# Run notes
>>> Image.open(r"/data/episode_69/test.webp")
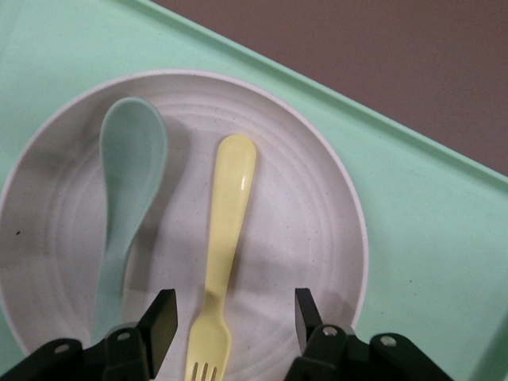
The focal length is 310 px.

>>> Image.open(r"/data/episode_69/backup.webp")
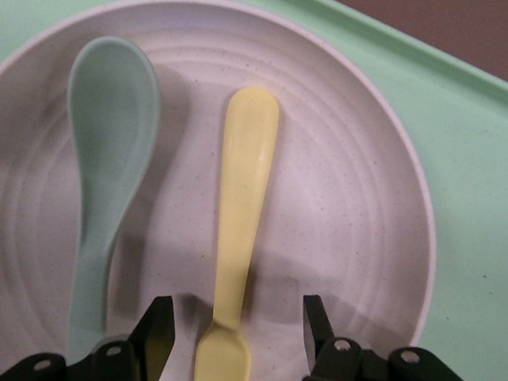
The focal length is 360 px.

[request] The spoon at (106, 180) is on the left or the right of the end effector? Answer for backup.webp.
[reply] left
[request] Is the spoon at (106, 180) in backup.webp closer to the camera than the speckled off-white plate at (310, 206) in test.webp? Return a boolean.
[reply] true
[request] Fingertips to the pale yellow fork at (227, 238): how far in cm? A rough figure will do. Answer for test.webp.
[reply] 4
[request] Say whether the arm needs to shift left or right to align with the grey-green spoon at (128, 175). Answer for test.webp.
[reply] left
